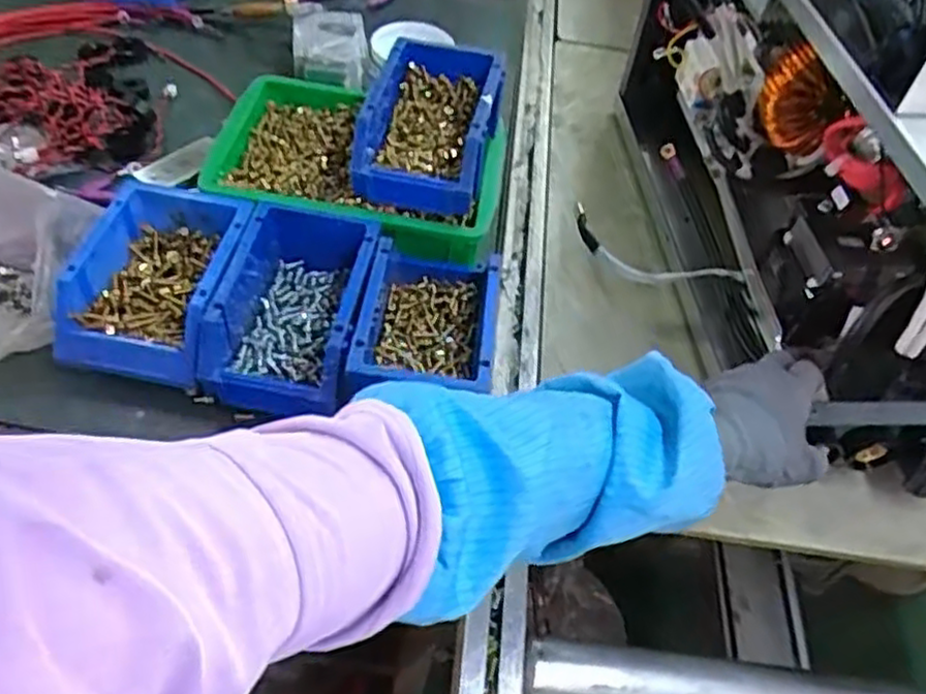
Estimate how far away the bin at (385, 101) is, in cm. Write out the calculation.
Endpoints: (436, 45), (408, 209)
Actual span: about 14.5 cm
Apparent span = sqrt((436 - 408)^2 + (209 - 45)^2) = 166 px
Focal length: about 730 px
Depth = focal length * actual span / apparent span = 730 * 14.5 / 166 = 63.8 cm
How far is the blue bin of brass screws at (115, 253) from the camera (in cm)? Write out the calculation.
Endpoints: (173, 189), (114, 374)
Actual span: about 15.4 cm
Apparent span = sqrt((173 - 114)^2 + (374 - 189)^2) = 194 px
Depth = focal length * actual span / apparent span = 730 * 15.4 / 194 = 57.9 cm
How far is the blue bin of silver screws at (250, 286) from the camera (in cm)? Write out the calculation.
Endpoints: (307, 211), (257, 412)
Actual span: about 16.6 cm
Apparent span = sqrt((307 - 257)^2 + (412 - 211)^2) = 207 px
Depth = focal length * actual span / apparent span = 730 * 16.6 / 207 = 58.5 cm
